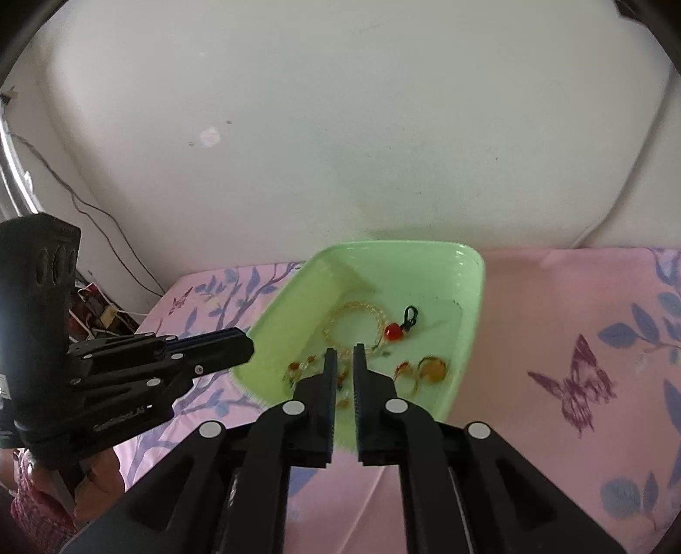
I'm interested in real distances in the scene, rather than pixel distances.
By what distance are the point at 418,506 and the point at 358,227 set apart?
263 mm

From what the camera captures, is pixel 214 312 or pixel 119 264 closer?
pixel 214 312

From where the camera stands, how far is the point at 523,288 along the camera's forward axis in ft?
0.640

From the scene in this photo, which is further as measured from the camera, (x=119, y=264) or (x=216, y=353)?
(x=119, y=264)

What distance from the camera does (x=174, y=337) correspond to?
142 millimetres

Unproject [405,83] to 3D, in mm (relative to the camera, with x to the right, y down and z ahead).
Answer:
(47, -144, 155)

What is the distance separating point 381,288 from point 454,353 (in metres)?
0.109

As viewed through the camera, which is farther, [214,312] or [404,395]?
[214,312]

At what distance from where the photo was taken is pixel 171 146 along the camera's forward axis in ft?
0.904

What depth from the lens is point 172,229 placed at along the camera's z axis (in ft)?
1.406

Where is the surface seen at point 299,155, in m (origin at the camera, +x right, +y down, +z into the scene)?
(-0.040, -0.118, 0.238)

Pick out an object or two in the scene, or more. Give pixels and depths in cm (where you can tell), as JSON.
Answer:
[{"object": "red bead charm", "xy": [392, 332], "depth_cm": 21.3}, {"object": "light green tray", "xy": [474, 294], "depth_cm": 16.2}, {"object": "pink sheet", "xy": [559, 342], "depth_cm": 14.8}, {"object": "golden beaded bracelet", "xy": [341, 311]}]

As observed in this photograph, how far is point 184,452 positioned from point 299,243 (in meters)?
0.300

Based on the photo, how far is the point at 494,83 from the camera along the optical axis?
0.127m

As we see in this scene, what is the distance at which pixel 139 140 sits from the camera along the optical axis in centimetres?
28.1

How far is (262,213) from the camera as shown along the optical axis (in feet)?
1.043

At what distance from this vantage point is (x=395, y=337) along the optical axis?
212 millimetres

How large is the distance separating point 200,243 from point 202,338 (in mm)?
350
